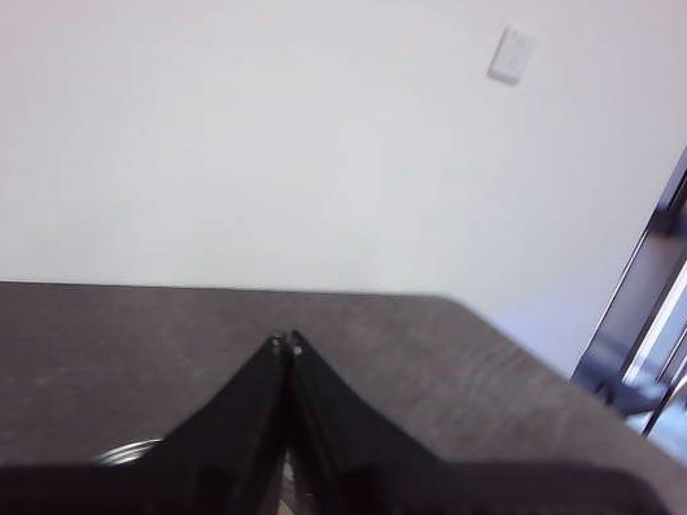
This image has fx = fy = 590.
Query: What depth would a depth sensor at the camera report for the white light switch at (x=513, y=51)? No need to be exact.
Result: Maybe 102 centimetres.
